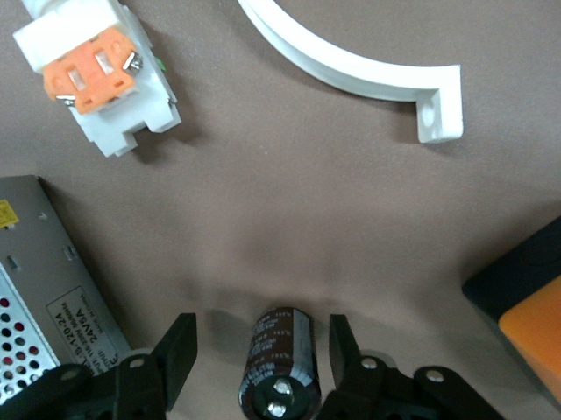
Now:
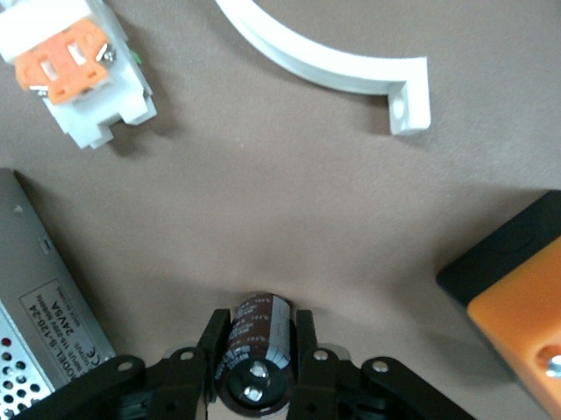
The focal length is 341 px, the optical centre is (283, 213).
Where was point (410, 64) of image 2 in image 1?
[442, 71]
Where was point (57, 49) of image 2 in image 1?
[85, 58]
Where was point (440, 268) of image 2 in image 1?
[467, 278]
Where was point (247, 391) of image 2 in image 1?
[271, 407]
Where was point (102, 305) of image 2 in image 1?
[124, 312]
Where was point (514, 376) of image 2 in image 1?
[544, 391]
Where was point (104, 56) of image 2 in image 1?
[131, 65]
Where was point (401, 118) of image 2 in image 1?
[430, 126]
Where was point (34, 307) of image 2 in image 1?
[60, 315]
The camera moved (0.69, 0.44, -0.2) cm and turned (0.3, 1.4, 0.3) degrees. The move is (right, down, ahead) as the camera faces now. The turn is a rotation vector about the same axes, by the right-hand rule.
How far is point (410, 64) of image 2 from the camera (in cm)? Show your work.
Match in image 1: (442, 71)
Lens distortion: small
Corrected for the turn = (442, 71) rotated by (-0.3, -1.4, -0.3) degrees = (431, 74)
Shift in x = 431 − 410 = 21 px
Pixels from centre = 431 − 283 = 148 px
Depth = (focal length × move right − pixels from centre × move ahead) / shift = (341 × 0.69 − 148 × (-0.2)) / 21 = (235.29 − (-29.6)) / 21 = 264.89 / 21 = 12.6 cm
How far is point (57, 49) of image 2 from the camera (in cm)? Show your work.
Match in image 1: (85, 58)
Lens distortion: small
Corrected for the turn = (85, 58) rotated by (-0.3, -1.4, -0.3) degrees = (73, 59)
Shift in x = 73 − 57 = 16 px
Pixels from centre = 73 − 283 = -210 px
Depth = (focal length × move right − pixels from centre × move ahead) / shift = (341 × 0.69 − (-210) × (-0.2)) / 16 = (235.29 − 42) / 16 = 193.29 / 16 = 12.1 cm
